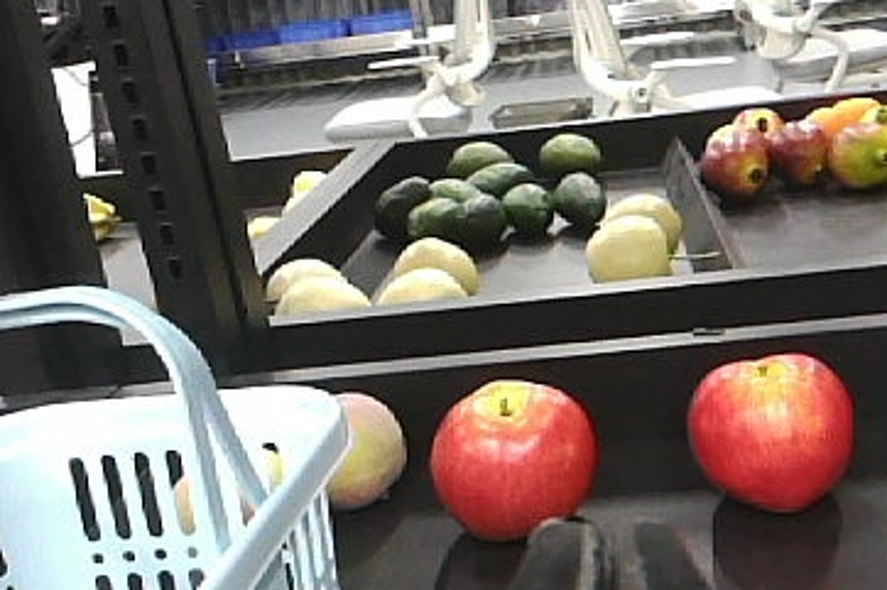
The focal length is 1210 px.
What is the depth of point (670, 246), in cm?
111.5
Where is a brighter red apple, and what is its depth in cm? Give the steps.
Position in the image: (768, 419)
Opposite edges: (689, 432), (853, 432)
Span in pixels = 853 - 689 = 164 px
Actual span ≈ 9.5 cm
Distance from the camera = focal length · actual span / span in pixels = 1210 · 9.5 / 164 = 70.1 cm
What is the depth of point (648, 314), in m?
0.913
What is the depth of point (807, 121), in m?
1.404
